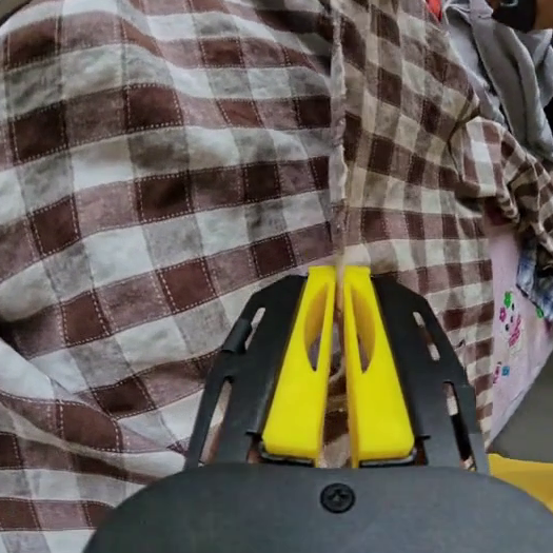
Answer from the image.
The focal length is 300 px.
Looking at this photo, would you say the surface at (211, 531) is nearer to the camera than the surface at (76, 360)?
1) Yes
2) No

1

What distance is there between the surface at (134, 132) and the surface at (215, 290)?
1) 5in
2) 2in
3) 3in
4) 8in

1

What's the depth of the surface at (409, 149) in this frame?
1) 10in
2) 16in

1

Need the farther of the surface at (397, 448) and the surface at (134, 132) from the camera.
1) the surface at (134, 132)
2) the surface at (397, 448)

1

